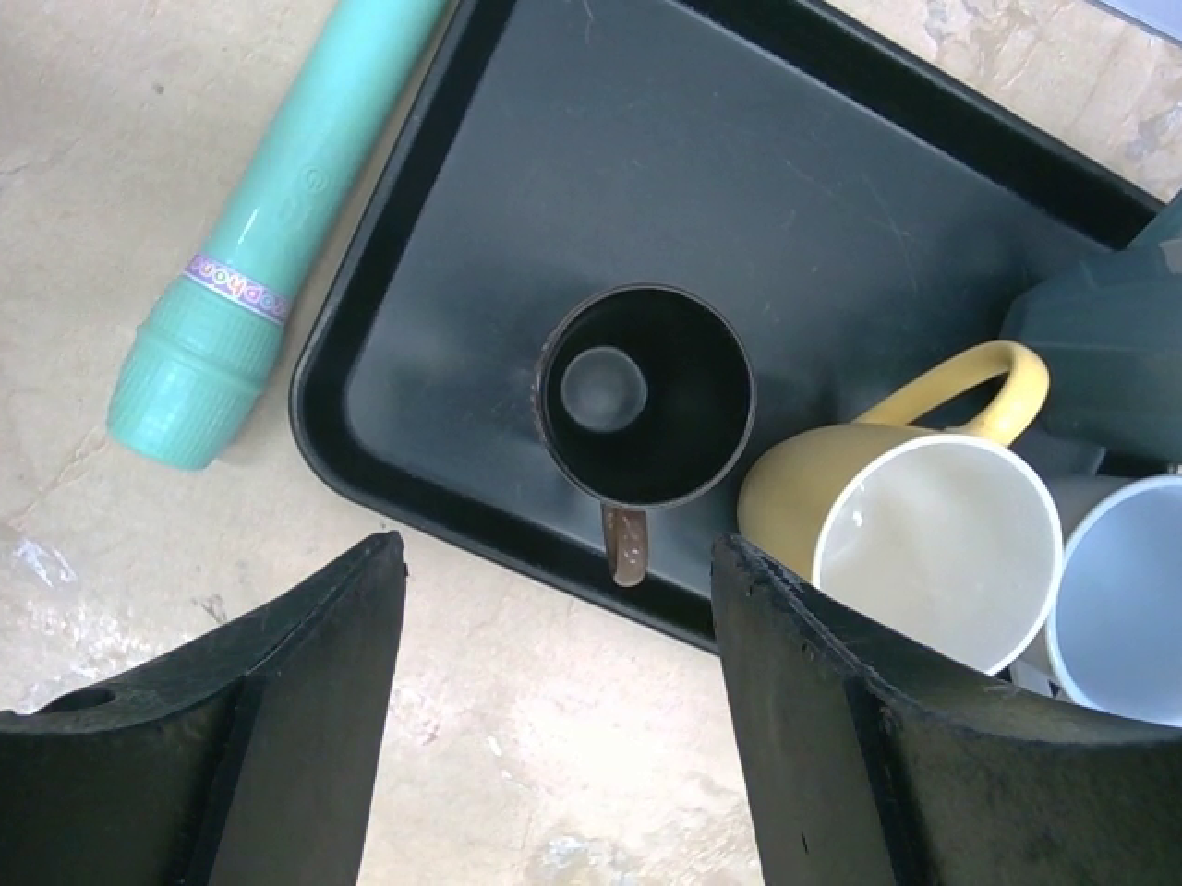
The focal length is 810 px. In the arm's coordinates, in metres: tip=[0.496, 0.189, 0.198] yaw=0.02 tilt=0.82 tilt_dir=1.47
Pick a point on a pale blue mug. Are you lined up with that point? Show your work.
Pale blue mug: pixel (1164, 598)
Going straight down, the gripper lands at: (502, 517)
Offset right in the image ≈ 0.237 m
Offset up in the image ≈ -0.028 m
Image right, in the arm's axes = (cos(yaw), sin(yaw)) = (cos(0.02), sin(0.02)) = (1.000, 0.020)
Image up, in the arm's axes = (-sin(yaw), cos(yaw)) = (-0.020, 1.000)
Move = offset right × image right + offset up × image up = 0.237 × (1.000, 0.020) + (-0.028) × (-0.020, 1.000) = (0.238, -0.023) m
Goal = tip + move = (0.496, 0.189) + (0.238, -0.023) = (0.734, 0.166) m
Length of the move = √(0.238² + (-0.023)²) = 0.239 m
Lined up (within 0.02 m)? 0.239 ≥ 0.02, so no
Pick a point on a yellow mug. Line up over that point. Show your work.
Yellow mug: pixel (918, 536)
Going straight down, the gripper lands at: (502, 517)
Offset right in the image ≈ 0.155 m
Offset up in the image ≈ -0.006 m
Image right, in the arm's axes = (cos(yaw), sin(yaw)) = (cos(0.02), sin(0.02)) = (1.000, 0.020)
Image up, in the arm's axes = (-sin(yaw), cos(yaw)) = (-0.020, 1.000)
Move = offset right × image right + offset up × image up = 0.155 × (1.000, 0.020) + (-0.006) × (-0.020, 1.000) = (0.155, -0.003) m
Goal = tip + move = (0.496, 0.189) + (0.155, -0.003) = (0.651, 0.186) m
Length of the move = √(0.155² + (-0.003)²) = 0.155 m
Already lined up (within 0.02 m)? 0.155 ≥ 0.02, so no
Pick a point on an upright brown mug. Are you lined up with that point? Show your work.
Upright brown mug: pixel (641, 395)
Going straight down, the gripper lands at: (502, 517)
Offset right in the image ≈ 0.055 m
Offset up in the image ≈ 0.048 m
Image right, in the arm's axes = (cos(yaw), sin(yaw)) = (cos(0.02), sin(0.02)) = (1.000, 0.020)
Image up, in the arm's axes = (-sin(yaw), cos(yaw)) = (-0.020, 1.000)
Move = offset right × image right + offset up × image up = 0.055 × (1.000, 0.020) + 0.048 × (-0.020, 1.000) = (0.054, 0.049) m
Goal = tip + move = (0.496, 0.189) + (0.054, 0.049) = (0.550, 0.238) m
Length of the move = √(0.054² + 0.049²) = 0.073 m
Lined up (within 0.02 m)? 0.073 ≥ 0.02, so no
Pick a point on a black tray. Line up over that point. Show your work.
Black tray: pixel (800, 167)
Going straight down, the gripper lands at: (502, 517)
Offset right in the image ≈ 0.120 m
Offset up in the image ≈ 0.142 m
Image right, in the arm's axes = (cos(yaw), sin(yaw)) = (cos(0.02), sin(0.02)) = (1.000, 0.020)
Image up, in the arm's axes = (-sin(yaw), cos(yaw)) = (-0.020, 1.000)
Move = offset right × image right + offset up × image up = 0.120 × (1.000, 0.020) + 0.142 × (-0.020, 1.000) = (0.117, 0.144) m
Goal = tip + move = (0.496, 0.189) + (0.117, 0.144) = (0.613, 0.333) m
Length of the move = √(0.117² + 0.144²) = 0.186 m
Already lined up (within 0.02 m)? 0.186 ≥ 0.02, so no
